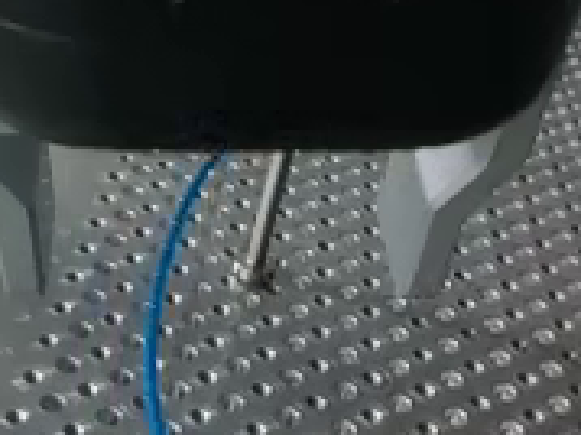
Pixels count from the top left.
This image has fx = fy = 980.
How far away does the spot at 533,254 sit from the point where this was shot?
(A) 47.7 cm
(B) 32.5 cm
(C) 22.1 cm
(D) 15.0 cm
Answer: A
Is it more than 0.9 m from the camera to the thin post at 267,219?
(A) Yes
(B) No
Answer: B
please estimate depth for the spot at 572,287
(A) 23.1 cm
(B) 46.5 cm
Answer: B
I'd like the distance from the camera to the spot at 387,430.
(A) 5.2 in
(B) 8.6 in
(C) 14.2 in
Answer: C
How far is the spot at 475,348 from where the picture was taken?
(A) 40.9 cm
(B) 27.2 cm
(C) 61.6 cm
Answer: A
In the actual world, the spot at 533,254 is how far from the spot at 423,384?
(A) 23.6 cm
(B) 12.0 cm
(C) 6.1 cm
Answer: B
